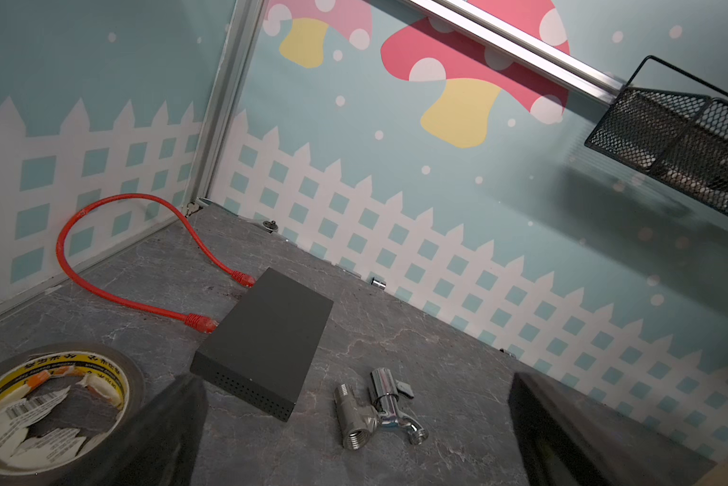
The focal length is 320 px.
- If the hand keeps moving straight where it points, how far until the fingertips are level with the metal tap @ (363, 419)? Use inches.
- About 5.0 inches, forward only.
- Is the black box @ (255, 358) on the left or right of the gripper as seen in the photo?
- I'm going with left.
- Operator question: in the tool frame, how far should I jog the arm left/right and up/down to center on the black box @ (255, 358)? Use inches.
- Move 3.6 inches left and 6.4 inches down.
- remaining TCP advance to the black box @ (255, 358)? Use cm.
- 15.0 centimeters ahead.
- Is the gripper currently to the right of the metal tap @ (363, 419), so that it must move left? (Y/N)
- N
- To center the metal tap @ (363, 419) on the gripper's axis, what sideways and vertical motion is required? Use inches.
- Move 0.4 inches right and 8.3 inches down.
